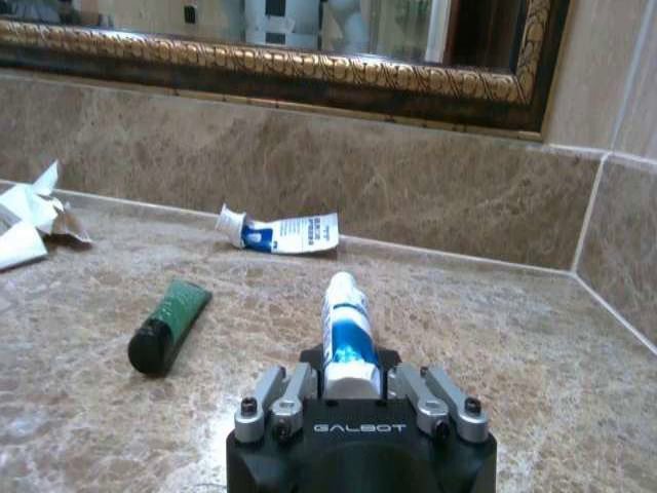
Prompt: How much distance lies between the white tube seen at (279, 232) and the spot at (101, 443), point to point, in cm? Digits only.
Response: 25.9

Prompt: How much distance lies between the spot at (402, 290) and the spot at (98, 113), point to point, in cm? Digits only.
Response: 47.3

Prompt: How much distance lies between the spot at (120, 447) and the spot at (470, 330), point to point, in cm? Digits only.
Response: 28.5

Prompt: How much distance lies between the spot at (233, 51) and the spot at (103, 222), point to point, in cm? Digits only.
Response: 24.0

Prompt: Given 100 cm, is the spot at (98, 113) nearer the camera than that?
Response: Yes.

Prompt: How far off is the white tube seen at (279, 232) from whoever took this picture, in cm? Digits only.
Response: 42.0

